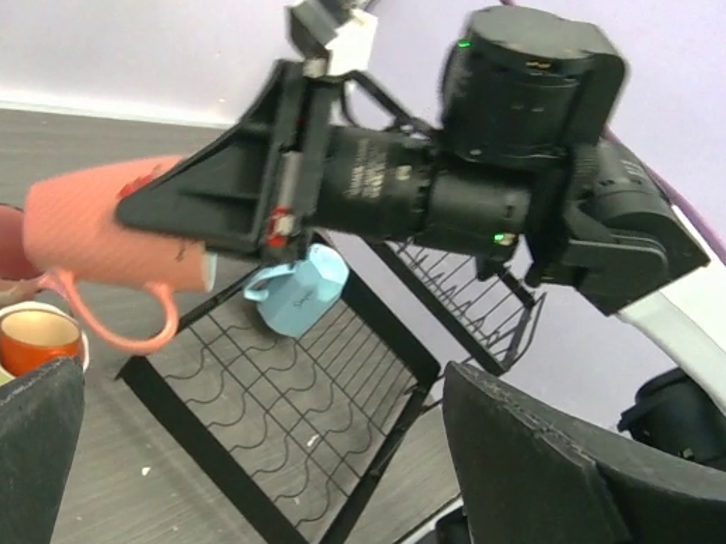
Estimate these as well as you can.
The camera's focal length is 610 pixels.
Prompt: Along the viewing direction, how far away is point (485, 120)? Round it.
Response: 29 centimeters

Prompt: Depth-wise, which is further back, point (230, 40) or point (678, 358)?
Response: point (230, 40)

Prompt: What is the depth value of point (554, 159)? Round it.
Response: 30 centimeters

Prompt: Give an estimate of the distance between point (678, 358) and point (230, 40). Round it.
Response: 78 centimeters

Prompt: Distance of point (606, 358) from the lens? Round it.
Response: 88 centimeters

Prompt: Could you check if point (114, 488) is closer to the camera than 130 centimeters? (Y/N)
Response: Y

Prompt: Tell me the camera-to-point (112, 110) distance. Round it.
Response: 88 centimeters

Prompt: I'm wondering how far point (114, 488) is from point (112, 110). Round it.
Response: 58 centimeters

